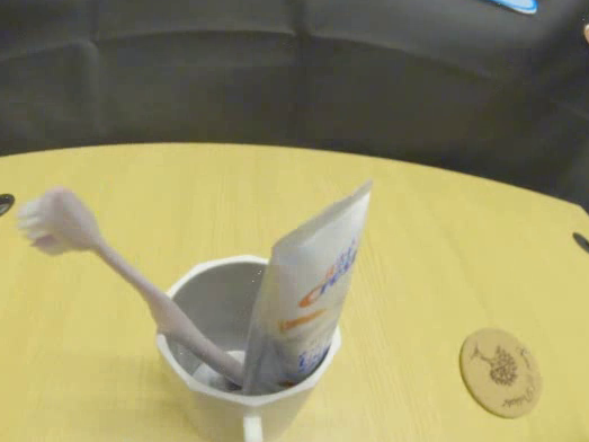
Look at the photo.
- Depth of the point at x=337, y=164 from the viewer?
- about 53.2 centimetres
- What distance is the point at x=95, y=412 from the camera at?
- about 19.3 centimetres
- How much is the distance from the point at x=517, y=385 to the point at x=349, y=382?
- about 17.4 centimetres
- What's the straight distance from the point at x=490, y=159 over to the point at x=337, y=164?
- about 33.5 centimetres
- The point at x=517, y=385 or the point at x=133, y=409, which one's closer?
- the point at x=133, y=409
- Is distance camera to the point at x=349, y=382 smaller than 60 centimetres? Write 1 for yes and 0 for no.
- 1
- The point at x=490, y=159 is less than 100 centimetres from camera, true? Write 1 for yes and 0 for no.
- 1
